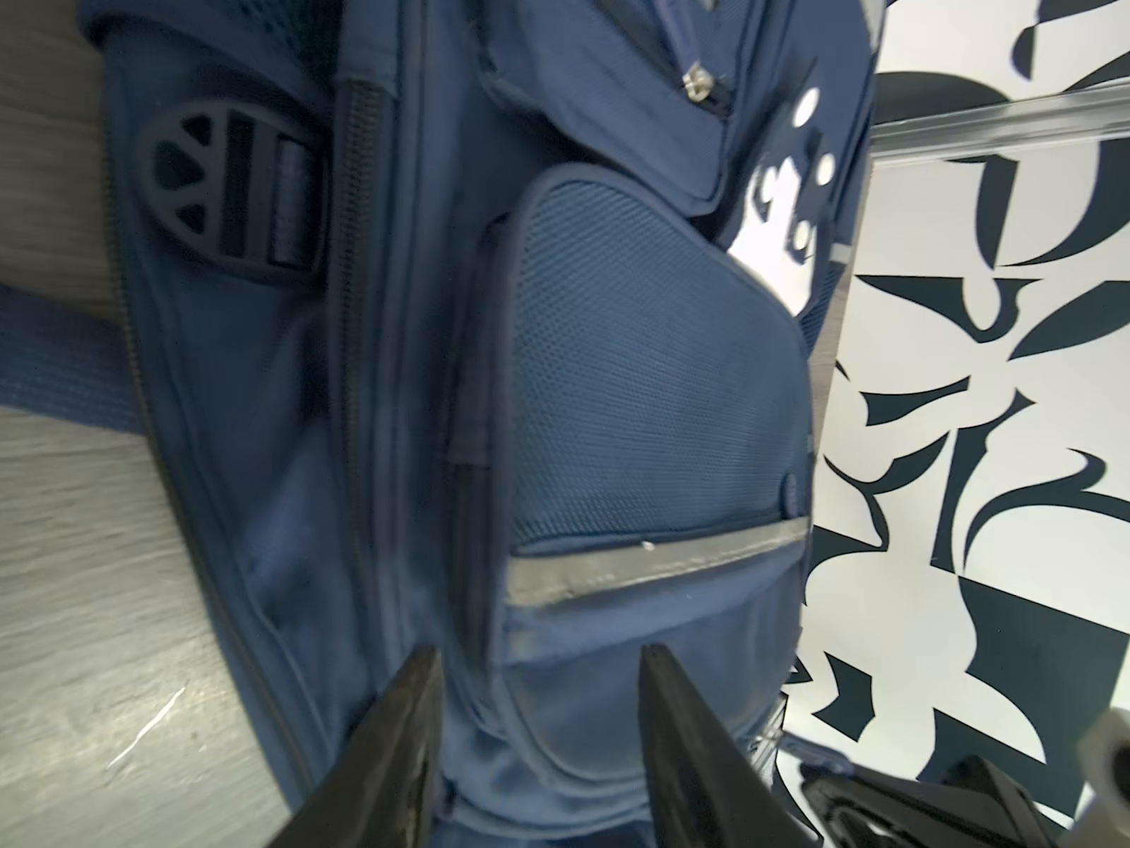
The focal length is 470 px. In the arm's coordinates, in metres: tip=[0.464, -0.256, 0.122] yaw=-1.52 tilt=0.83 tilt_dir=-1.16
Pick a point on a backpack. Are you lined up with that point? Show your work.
Backpack: at (484, 234)
Where the gripper would land if it went straight down: (495, 652)
Offset right in the picture ≈ 0.017 m (measured in the arm's xy plane; from this camera angle, the point appears left of the landing spot)
Offset up in the picture ≈ 0.084 m
Picture right, in the arm's axes = (cos(yaw), sin(yaw)) = (cos(-1.52), sin(-1.52)) = (0.051, -0.999)
Picture up, in the arm's axes = (-sin(yaw), cos(yaw)) = (0.999, 0.051)
Move = offset right * picture right + offset up * picture up = 0.017 * (0.051, -0.999) + 0.084 * (0.999, 0.051) = (0.085, -0.013) m
Target = tip + move = (0.464, -0.256) + (0.085, -0.013) = (0.549, -0.269) m
Distance to move = sqrt(0.085^2 + (-0.013)^2) = 0.086 m
Lined up (within 0.02 m)? 0.086 >= 0.02, so no
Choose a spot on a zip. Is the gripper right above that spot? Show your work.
Zip: at (145, 404)
Where the gripper would land if it went straight down: (495, 652)
Offset right in the picture ≈ -0.045 m
Offset up in the picture ≈ 0.049 m
Picture right, in the arm's axes = (cos(yaw), sin(yaw)) = (cos(-1.52), sin(-1.52)) = (0.051, -0.999)
Picture up, in the arm's axes = (-sin(yaw), cos(yaw)) = (0.999, 0.051)
Move = offset right * picture right + offset up * picture up = -0.045 * (0.051, -0.999) + 0.049 * (0.999, 0.051) = (0.047, 0.047) m
Target = tip + move = (0.464, -0.256) + (0.047, 0.047) = (0.511, -0.209) m
Distance to move = sqrt(0.047^2 + 0.047^2) = 0.066 m
Lined up (within 0.02 m)? 0.066 >= 0.02, so no
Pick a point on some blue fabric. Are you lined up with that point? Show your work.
Blue fabric: at (46, 351)
Where the gripper would land if it went straight down: (495, 652)
Offset right in the picture ≈ -0.058 m
Offset up in the picture ≈ 0.060 m
Picture right, in the arm's axes = (cos(yaw), sin(yaw)) = (cos(-1.52), sin(-1.52)) = (0.051, -0.999)
Picture up, in the arm's axes = (-sin(yaw), cos(yaw)) = (0.999, 0.051)
Move = offset right * picture right + offset up * picture up = -0.058 * (0.051, -0.999) + 0.060 * (0.999, 0.051) = (0.057, 0.061) m
Target = tip + move = (0.464, -0.256) + (0.057, 0.061) = (0.521, -0.195) m
Distance to move = sqrt(0.057^2 + 0.061^2) = 0.083 m
Lined up (within 0.02 m)? 0.083 >= 0.02, so no
